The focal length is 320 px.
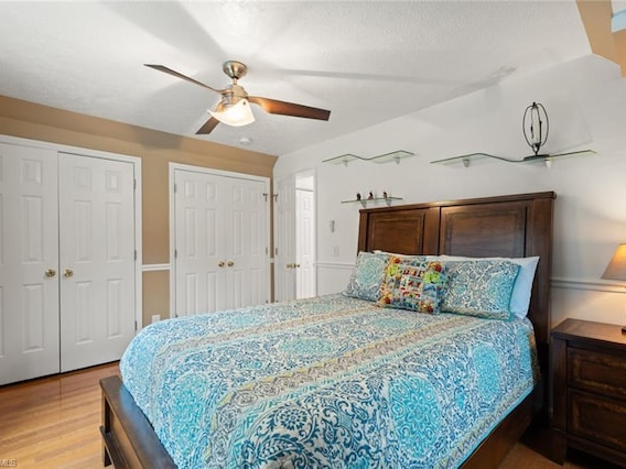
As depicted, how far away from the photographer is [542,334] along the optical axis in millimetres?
2127

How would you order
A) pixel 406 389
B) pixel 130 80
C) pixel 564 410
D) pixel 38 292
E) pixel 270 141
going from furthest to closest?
pixel 270 141, pixel 38 292, pixel 130 80, pixel 564 410, pixel 406 389

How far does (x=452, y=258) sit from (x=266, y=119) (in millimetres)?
2223

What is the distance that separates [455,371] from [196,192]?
3547 mm

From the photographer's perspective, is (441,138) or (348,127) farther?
(348,127)

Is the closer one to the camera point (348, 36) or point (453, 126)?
point (348, 36)

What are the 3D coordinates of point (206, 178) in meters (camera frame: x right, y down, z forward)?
(-1.33, -0.70, 4.10)

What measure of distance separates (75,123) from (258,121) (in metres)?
1.74

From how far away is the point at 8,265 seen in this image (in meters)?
2.91

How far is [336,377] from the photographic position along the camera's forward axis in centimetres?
113

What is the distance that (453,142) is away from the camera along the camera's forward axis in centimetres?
281

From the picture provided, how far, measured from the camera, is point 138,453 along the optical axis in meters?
1.34

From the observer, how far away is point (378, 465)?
3.02ft

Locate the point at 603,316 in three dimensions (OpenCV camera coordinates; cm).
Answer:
(187, 53, 203)

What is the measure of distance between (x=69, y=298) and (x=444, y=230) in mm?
3570

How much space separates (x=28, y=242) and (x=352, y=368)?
329cm

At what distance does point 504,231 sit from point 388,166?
1.33 m

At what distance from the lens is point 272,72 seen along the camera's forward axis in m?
2.36

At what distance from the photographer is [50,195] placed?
3105mm

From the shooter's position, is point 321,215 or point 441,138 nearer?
point 441,138

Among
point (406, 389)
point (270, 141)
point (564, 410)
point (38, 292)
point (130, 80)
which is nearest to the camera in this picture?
point (406, 389)

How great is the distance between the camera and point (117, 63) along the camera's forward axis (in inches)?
89.1

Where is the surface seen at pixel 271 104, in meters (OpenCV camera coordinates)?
(-0.28, -0.88, 2.19)
